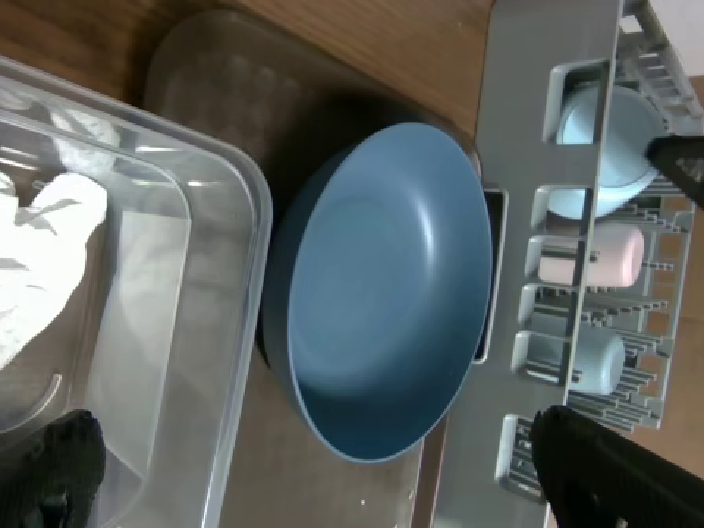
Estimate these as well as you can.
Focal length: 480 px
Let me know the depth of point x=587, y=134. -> 384 mm
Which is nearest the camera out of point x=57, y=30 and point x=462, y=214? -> point x=57, y=30
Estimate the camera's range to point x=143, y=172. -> 153 mm
